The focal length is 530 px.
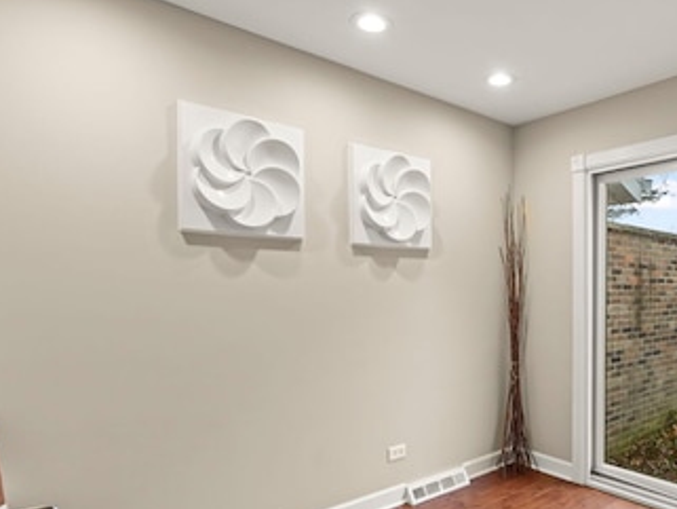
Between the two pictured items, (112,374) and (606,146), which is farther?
(606,146)

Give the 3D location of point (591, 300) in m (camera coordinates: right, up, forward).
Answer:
(1.72, -0.31, 3.29)

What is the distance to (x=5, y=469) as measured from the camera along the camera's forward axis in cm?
228

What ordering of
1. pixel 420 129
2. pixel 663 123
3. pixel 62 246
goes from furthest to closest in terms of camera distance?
pixel 420 129, pixel 663 123, pixel 62 246

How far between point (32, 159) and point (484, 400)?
9.34 feet

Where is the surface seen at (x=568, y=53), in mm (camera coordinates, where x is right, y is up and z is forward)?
(1246, 1072, 2723)

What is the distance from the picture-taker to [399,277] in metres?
3.28

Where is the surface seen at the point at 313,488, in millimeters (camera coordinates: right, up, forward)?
(-107, -1271, 2877)

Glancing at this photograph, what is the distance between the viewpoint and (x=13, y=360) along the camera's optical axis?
2.33m

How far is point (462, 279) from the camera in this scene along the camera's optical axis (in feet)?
11.6

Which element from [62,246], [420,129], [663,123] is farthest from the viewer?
[420,129]

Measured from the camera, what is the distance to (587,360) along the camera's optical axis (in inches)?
129

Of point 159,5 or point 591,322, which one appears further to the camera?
point 591,322

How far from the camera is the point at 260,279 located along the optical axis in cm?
283

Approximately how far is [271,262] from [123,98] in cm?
93

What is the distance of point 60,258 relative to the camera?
2.44 m

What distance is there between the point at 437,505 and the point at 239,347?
5.04 ft

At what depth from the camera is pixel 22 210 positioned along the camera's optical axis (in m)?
2.39

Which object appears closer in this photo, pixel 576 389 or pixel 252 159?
pixel 252 159

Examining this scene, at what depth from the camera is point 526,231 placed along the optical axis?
374cm

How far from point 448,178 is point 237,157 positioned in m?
1.45

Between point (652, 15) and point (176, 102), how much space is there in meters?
2.21

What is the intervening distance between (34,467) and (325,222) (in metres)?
1.64
